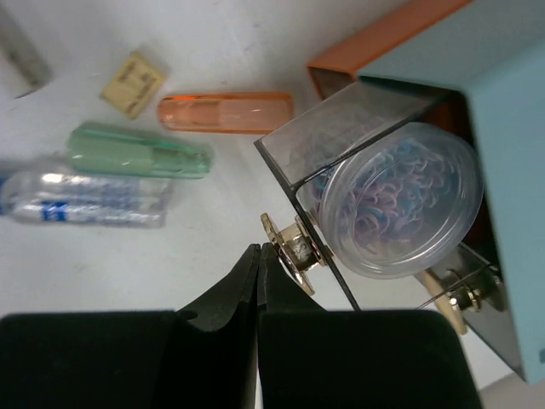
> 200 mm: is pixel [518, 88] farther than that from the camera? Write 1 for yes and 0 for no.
0
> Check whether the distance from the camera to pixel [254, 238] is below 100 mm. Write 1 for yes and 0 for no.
0
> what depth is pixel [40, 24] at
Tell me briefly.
The camera is 180 mm from pixel [40, 24].
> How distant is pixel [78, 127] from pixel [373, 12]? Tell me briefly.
About 199 mm, straight-line.
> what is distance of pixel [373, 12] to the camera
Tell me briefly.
Maybe 215 mm.
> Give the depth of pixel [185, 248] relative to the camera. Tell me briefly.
Estimated at 256 mm.
